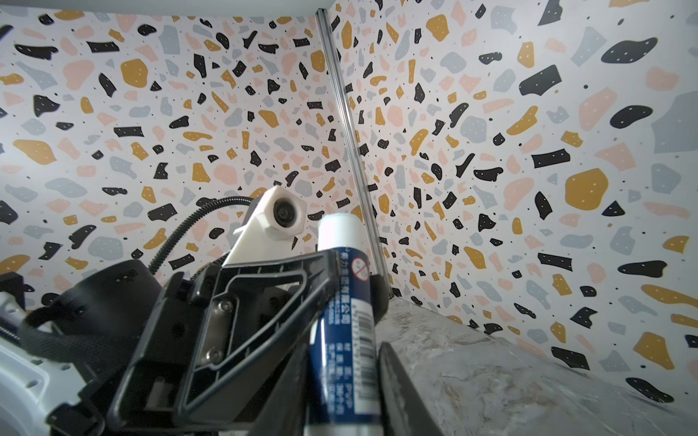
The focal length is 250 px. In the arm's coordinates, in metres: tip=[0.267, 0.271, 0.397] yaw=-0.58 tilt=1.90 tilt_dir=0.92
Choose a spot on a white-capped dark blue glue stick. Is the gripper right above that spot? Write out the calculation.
White-capped dark blue glue stick: pixel (344, 321)
Going straight down, the gripper lands at: (340, 355)
Offset right in the image ~ 0.005 m
Offset up in the image ~ -0.008 m, ignoring height (the point only appears above the landing spot because of the viewpoint)
Image right, in the arm's axes = (cos(yaw), sin(yaw)) = (cos(-0.58), sin(-0.58)) = (0.836, -0.548)
Image up, in the arm's axes = (-sin(yaw), cos(yaw)) = (0.548, 0.836)
Move = offset right * image right + offset up * image up = 0.005 * (0.836, -0.548) + (-0.008) * (0.548, 0.836) = (0.000, -0.009) m
New position = tip + move = (0.267, 0.271) + (0.000, -0.009) = (0.267, 0.262) m
Length of the move = sqrt(0.000**2 + (-0.009)**2) = 0.009 m
Lined up (within 0.02 m)? 0.009 < 0.02, so yes
